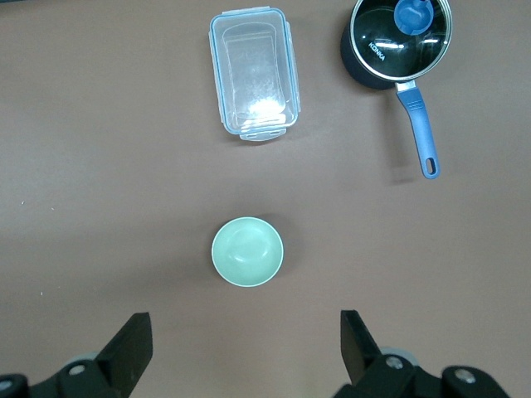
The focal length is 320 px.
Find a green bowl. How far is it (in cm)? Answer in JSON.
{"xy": [247, 249], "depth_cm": 63.9}
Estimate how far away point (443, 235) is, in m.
0.65
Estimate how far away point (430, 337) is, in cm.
67.0
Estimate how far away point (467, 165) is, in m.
0.64
